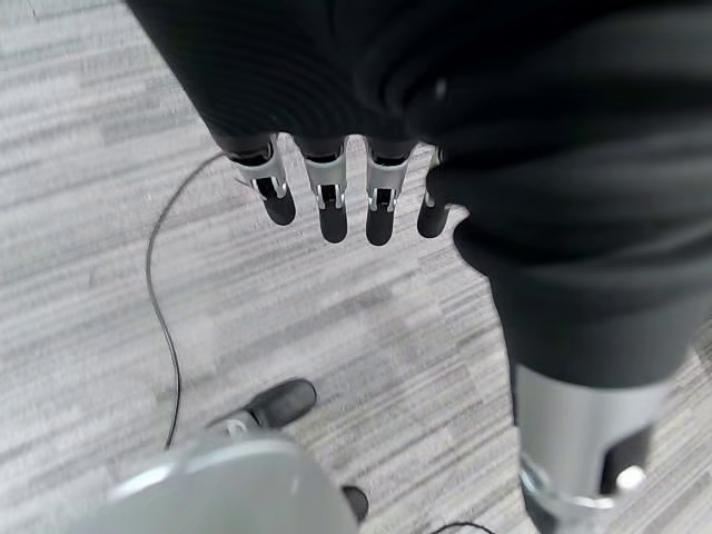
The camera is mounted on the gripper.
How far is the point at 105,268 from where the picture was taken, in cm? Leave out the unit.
54.1
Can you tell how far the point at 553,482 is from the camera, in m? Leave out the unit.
0.084
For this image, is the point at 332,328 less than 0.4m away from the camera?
no
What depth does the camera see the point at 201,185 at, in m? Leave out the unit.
0.585
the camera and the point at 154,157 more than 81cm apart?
no
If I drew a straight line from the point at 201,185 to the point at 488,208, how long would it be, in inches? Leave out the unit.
24.6
